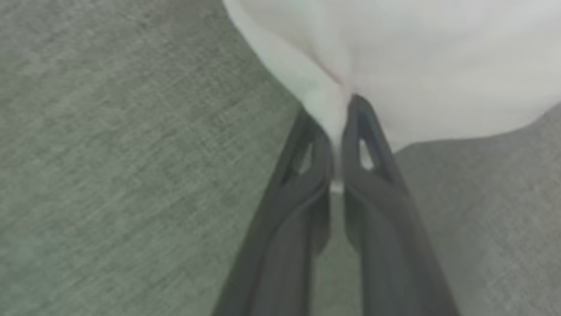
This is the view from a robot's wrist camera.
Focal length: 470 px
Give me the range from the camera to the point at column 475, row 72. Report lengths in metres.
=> Somewhere near 0.103 metres.
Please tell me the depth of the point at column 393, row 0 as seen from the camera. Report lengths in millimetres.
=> It's about 97 millimetres away.
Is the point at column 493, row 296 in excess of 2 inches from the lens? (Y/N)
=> Y
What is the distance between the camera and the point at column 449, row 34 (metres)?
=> That's 0.100 metres.
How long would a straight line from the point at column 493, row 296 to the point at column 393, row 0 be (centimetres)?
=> Looks like 8.2 centimetres.
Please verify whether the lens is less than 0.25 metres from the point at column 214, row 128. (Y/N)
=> Y
